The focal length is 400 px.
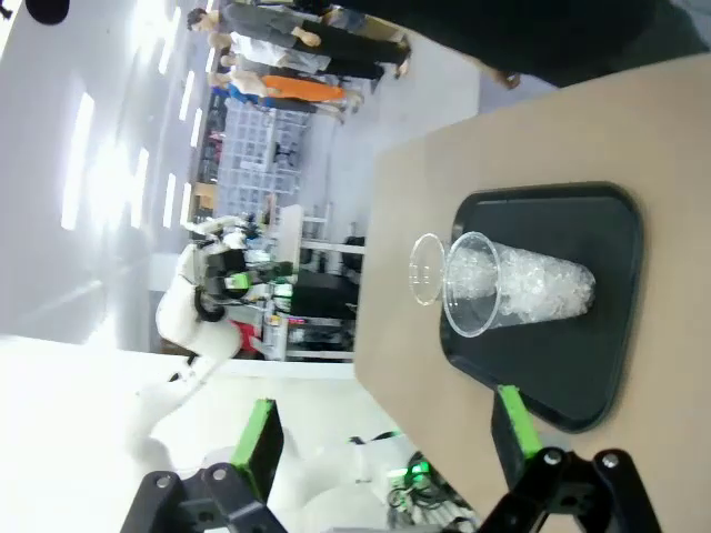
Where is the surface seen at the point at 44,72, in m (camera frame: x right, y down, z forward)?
(-2.061, -1.413, 1.932)

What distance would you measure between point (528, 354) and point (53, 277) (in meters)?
3.138

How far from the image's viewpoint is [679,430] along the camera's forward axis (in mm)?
250

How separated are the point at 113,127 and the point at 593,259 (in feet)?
12.568

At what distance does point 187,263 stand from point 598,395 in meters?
0.637

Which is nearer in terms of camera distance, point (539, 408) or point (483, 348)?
point (539, 408)

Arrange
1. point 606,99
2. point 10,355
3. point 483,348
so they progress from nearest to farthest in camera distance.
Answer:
point 606,99 → point 483,348 → point 10,355

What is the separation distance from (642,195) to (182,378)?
820mm

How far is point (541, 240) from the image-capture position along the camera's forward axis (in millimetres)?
485

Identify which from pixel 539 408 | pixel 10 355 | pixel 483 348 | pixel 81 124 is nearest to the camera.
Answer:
pixel 539 408

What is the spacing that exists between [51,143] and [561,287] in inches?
123.10

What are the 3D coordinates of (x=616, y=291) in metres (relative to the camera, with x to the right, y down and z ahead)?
(0.278, 0.012, 0.355)

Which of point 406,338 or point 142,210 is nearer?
point 406,338

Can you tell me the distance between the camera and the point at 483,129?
2.093ft

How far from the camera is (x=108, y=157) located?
308.5 centimetres

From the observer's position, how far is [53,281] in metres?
2.477

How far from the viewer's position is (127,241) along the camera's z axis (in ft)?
12.218

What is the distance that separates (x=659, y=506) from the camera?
0.245 meters

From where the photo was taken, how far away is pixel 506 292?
0.345m

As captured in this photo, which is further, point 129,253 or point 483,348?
point 129,253

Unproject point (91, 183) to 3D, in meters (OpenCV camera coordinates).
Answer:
(-2.142, -0.805, 2.869)

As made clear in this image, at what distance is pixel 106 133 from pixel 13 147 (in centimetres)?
120.8

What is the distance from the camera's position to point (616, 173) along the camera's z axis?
0.357 m
